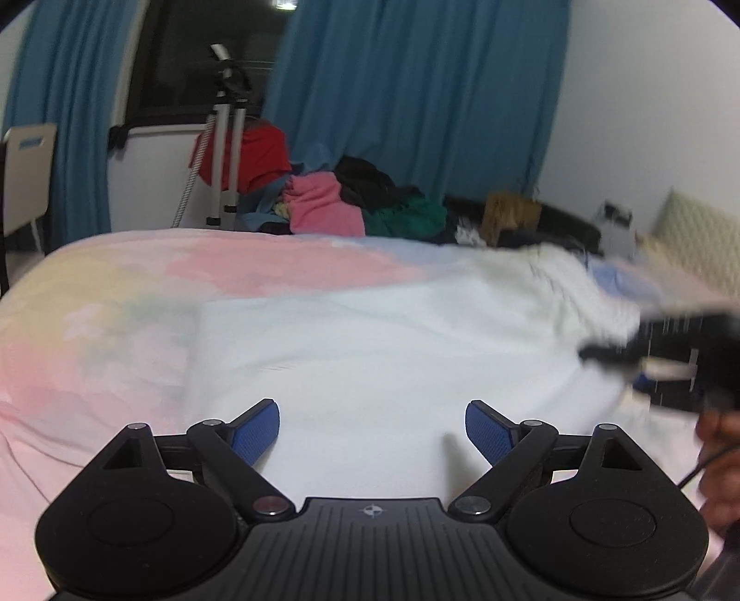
Comparing the spot at pixel (154, 250) with the spot at pixel (209, 183), the nearer to the camera is the spot at pixel (154, 250).
Comparing the spot at pixel (132, 316) with the spot at pixel (336, 46), the nearer to the camera is the spot at pixel (132, 316).
The range from the camera to the spot at pixel (200, 189) is 1.45 m.
In camera coordinates, the spot at pixel (571, 63) has a depth of 1.40 m.
The Euclidean distance from the spot at pixel (336, 46) to the spot at pixel (200, 189) measures 0.95 m.
The camera sees the spot at pixel (368, 79) at a depth of 1.37 m.
